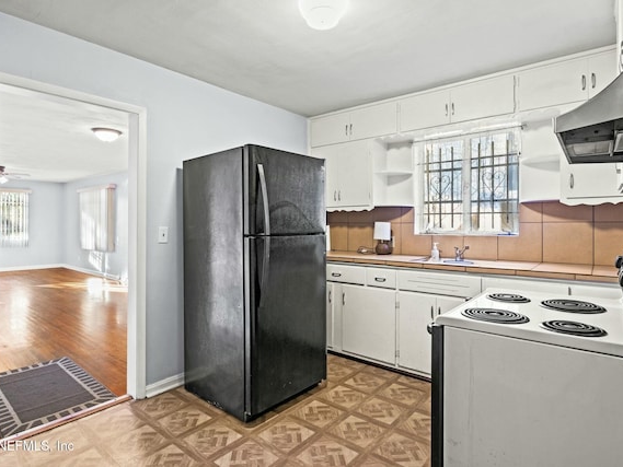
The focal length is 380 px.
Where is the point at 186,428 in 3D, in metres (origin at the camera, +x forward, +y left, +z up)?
(2.26, 0.76, -1.18)

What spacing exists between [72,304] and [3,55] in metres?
4.46

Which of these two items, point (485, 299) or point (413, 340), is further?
point (413, 340)

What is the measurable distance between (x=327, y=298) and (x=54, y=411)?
2220 millimetres

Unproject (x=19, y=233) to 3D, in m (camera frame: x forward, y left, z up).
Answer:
(9.50, 7.52, 0.00)

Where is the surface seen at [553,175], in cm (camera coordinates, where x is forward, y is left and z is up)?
(292, -185, 44)

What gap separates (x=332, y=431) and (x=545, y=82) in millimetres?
2780

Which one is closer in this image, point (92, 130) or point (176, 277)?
point (176, 277)

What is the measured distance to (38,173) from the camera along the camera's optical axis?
8.20 m

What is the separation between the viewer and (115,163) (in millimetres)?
7044

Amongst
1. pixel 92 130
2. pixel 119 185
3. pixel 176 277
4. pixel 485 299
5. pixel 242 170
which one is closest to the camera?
pixel 485 299

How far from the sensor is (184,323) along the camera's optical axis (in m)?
2.84

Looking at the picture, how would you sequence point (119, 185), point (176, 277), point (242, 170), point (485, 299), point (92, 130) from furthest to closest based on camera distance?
point (119, 185) > point (92, 130) > point (176, 277) > point (242, 170) > point (485, 299)

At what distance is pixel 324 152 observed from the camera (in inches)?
157

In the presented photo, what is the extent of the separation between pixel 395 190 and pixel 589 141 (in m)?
2.44

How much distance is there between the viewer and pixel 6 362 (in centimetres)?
323

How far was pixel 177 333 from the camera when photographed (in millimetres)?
2876

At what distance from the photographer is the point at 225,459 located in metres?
1.96

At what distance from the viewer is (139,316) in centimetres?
263

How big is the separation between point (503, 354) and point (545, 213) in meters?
2.11

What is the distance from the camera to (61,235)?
1026 cm

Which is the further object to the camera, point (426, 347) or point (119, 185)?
point (119, 185)

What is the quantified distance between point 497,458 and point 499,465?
21 millimetres
